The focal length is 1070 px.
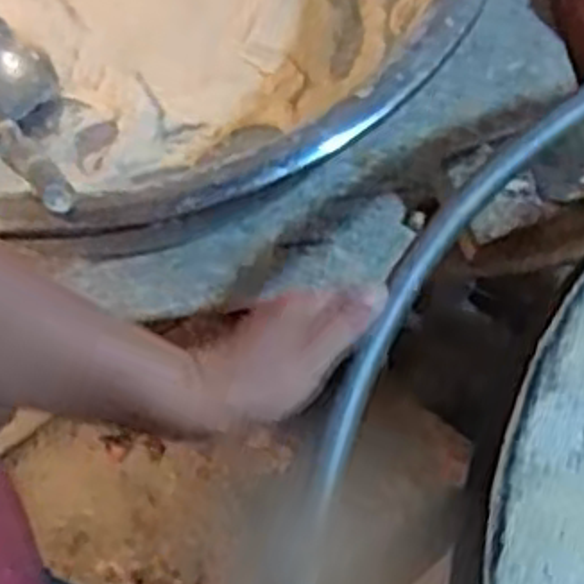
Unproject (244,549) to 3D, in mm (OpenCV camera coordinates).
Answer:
(-60, 323, 1352)

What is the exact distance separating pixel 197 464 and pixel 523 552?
0.94 meters

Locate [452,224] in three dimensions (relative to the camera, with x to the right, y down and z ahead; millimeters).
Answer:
(91, -38, 606)

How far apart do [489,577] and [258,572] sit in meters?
0.89

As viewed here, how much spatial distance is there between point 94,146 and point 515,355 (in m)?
0.72

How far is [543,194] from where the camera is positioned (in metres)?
0.78

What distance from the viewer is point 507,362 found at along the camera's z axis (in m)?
1.42

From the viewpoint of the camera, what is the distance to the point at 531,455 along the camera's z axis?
0.52 metres

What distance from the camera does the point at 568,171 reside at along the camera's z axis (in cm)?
79.6

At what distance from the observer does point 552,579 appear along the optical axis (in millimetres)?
484

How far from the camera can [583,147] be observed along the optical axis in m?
0.81

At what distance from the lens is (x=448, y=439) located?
124.5 cm

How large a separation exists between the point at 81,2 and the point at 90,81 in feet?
0.30

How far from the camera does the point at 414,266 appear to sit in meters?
0.59

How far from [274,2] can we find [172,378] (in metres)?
0.52

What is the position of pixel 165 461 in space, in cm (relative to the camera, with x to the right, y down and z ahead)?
(-16.7, 22.2, 140.8)

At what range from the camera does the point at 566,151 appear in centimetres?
80.9
